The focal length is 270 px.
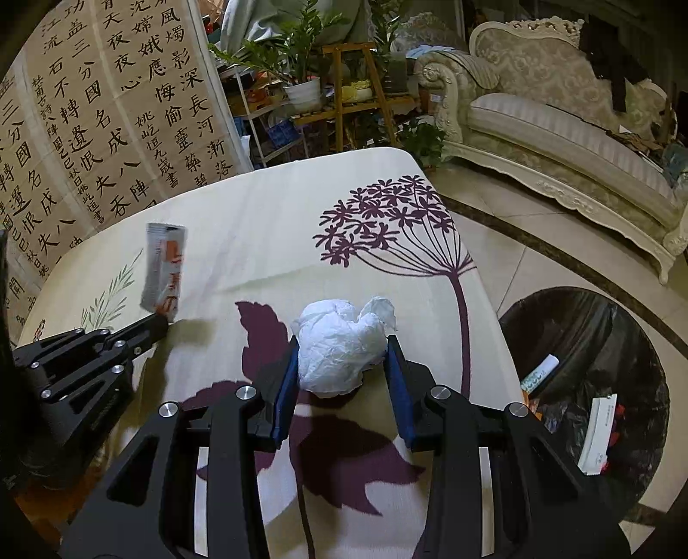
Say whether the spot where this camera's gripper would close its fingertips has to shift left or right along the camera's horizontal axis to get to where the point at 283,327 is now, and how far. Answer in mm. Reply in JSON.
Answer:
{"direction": "left", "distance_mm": 38}

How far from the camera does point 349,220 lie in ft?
0.68

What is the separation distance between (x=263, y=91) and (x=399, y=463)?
4.629ft

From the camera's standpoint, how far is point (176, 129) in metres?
0.67

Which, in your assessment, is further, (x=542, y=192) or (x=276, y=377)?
(x=542, y=192)

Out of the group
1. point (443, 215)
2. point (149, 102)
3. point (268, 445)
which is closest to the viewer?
point (268, 445)

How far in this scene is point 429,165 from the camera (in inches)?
47.01

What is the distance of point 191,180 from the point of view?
81.1 centimetres

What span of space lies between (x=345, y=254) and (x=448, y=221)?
8.4cm

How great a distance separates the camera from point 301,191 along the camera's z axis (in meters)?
0.25

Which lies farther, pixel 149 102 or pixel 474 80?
pixel 474 80

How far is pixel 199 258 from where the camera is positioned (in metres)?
0.21

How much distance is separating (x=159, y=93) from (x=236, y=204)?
30.30 inches

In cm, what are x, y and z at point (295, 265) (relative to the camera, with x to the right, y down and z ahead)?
(-3.5, -0.9, 18.5)

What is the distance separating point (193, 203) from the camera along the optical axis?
292 mm

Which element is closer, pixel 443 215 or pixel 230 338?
pixel 230 338

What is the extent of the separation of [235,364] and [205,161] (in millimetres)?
943

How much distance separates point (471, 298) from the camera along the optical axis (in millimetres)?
143

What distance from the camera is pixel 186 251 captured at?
226mm

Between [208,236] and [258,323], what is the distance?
129mm

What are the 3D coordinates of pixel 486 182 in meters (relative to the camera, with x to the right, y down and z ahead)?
(0.791, -0.533, 1.267)

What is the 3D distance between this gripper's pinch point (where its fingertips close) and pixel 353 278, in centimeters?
5.4

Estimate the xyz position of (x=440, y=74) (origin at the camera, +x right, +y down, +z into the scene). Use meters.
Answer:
(0.498, -1.057, 1.010)

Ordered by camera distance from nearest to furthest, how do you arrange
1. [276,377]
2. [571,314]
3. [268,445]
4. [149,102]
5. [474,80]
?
[268,445] < [276,377] < [571,314] < [149,102] < [474,80]

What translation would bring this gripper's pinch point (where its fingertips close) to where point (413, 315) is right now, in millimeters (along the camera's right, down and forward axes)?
(37, -15, 15)

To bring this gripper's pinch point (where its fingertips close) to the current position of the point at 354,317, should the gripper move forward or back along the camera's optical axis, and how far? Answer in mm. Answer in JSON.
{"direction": "back", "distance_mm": 22}

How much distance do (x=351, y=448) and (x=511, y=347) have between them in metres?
0.23
